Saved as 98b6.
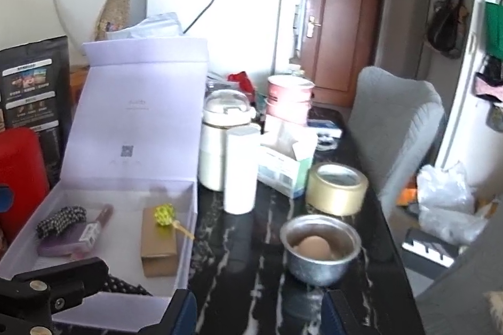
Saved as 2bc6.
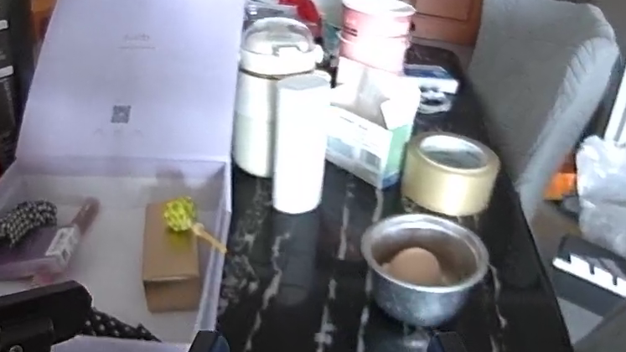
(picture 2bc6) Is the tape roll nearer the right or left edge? right
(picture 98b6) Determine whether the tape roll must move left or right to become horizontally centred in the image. left
